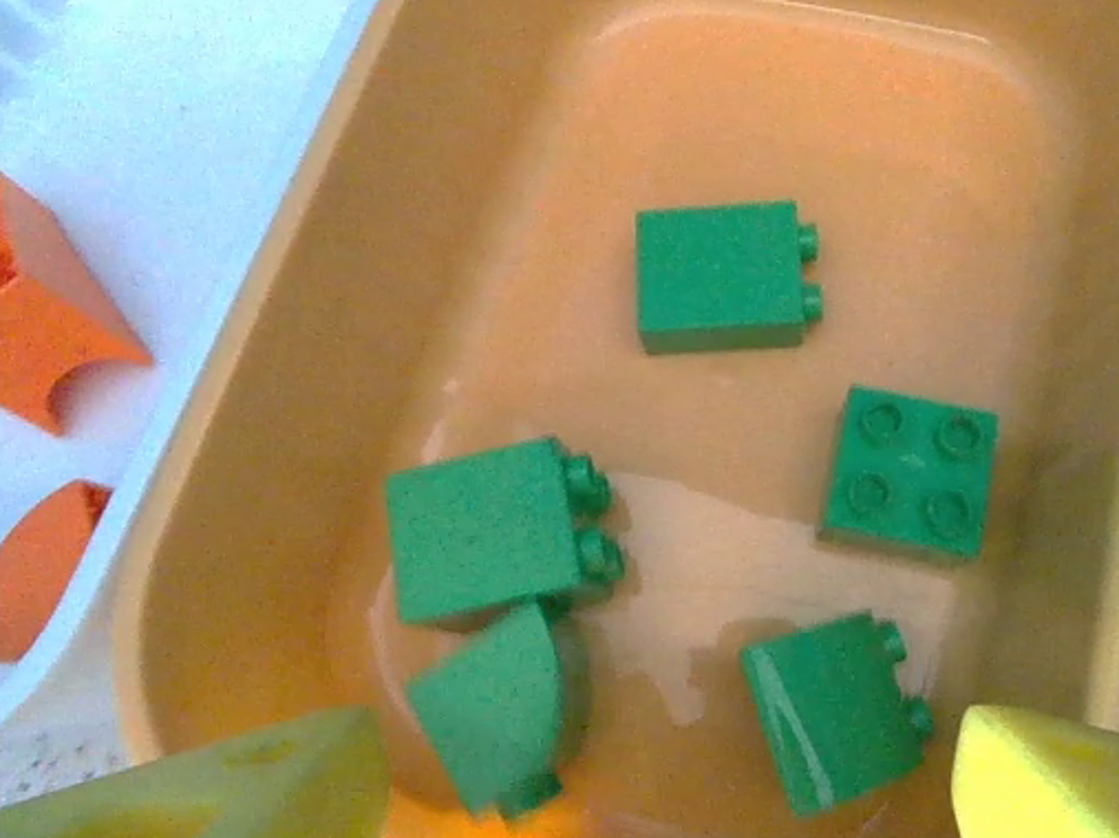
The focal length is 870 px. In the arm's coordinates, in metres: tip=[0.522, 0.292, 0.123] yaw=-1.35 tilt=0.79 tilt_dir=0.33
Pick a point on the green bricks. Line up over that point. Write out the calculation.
Green bricks: pixel (720, 274)
Going straight down, the gripper lands at: (716, 736)
Error right in the picture ≈ 0.005 m
Error up in the picture ≈ 0.102 m
Picture right, in the arm's axes = (cos(yaw), sin(yaw)) = (cos(-1.35), sin(-1.35)) = (0.219, -0.976)
Picture up, in the arm's axes = (-sin(yaw), cos(yaw)) = (0.976, 0.219)
Move = error right × picture right + error up × picture up = 0.005 × (0.219, -0.976) + 0.102 × (0.976, 0.219) = (0.101, 0.017) m
Target = tip + move = (0.522, 0.292) + (0.101, 0.017) = (0.623, 0.309) m
Distance to move = √(0.101² + 0.017²) = 0.102 m
Lined up already (within 0.02 m)? 0.102 ≥ 0.02, so no
